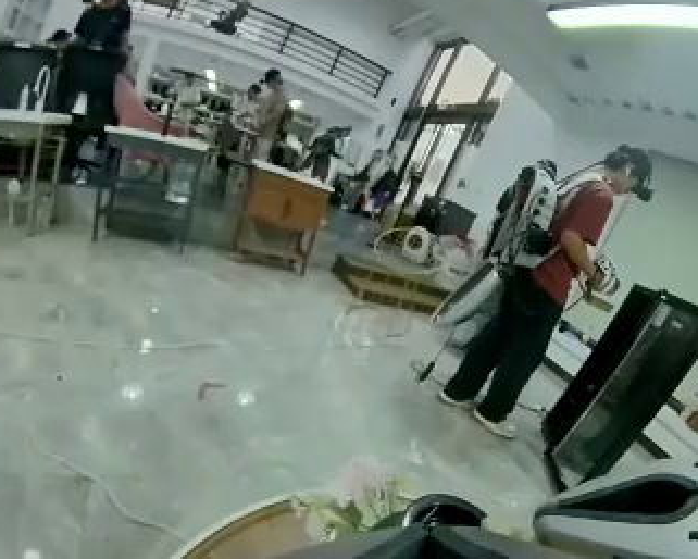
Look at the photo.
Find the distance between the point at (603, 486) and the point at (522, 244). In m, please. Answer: 1.35 meters
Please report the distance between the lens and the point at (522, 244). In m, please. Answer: 1.30 meters
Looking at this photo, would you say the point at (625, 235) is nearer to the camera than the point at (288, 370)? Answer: no
